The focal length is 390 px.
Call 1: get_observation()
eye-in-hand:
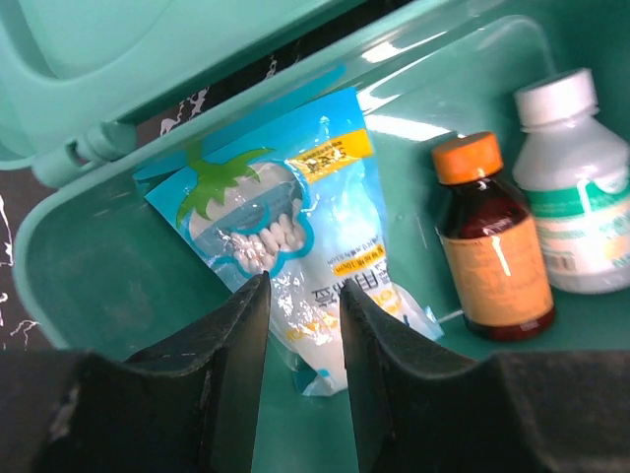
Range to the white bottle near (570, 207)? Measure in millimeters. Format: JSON {"result_mm": 169}
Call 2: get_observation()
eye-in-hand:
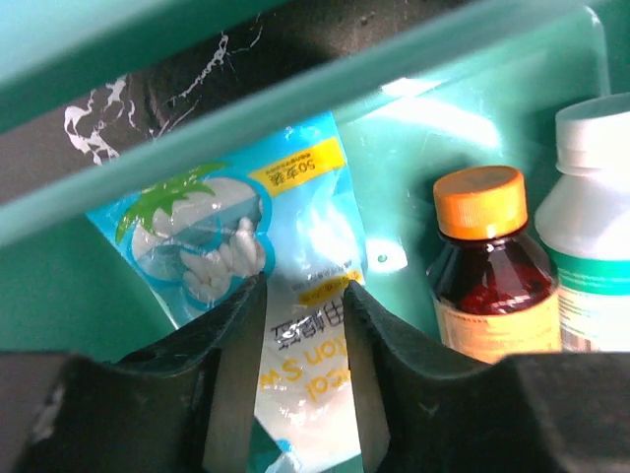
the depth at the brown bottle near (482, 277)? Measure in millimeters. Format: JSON {"result_mm": 128}
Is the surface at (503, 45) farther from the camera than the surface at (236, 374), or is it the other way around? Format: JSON {"result": "surface at (503, 45)"}
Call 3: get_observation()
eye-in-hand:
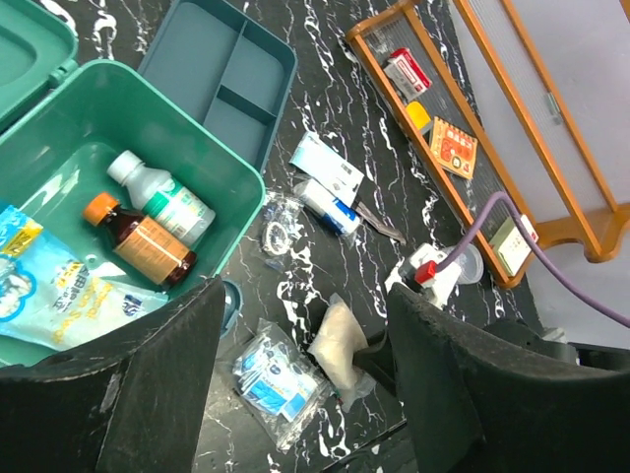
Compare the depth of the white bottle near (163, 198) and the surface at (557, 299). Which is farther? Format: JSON {"result": "surface at (557, 299)"}
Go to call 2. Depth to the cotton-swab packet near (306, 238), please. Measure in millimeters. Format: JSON {"result_mm": 141}
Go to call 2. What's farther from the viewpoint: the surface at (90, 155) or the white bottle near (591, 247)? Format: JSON {"result": "surface at (90, 155)"}
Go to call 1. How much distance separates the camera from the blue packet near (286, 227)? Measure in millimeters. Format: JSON {"result_mm": 172}
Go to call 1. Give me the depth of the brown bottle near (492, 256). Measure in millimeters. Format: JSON {"result_mm": 174}
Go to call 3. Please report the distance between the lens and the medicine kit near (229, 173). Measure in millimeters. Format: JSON {"result_mm": 325}
